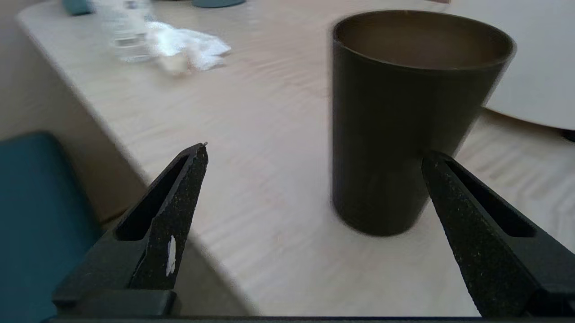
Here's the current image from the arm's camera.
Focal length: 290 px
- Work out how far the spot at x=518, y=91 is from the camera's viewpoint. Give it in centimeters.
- Roughly 26.0 cm from the viewpoint.
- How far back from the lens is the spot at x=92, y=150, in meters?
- That's 0.990 m.
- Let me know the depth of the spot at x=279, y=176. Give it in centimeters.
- Close to 24.7 cm.
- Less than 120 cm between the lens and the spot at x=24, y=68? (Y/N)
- Y.
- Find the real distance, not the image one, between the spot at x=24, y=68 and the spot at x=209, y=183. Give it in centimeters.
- Approximately 86.7 cm.
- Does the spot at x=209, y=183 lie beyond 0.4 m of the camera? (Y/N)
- N.
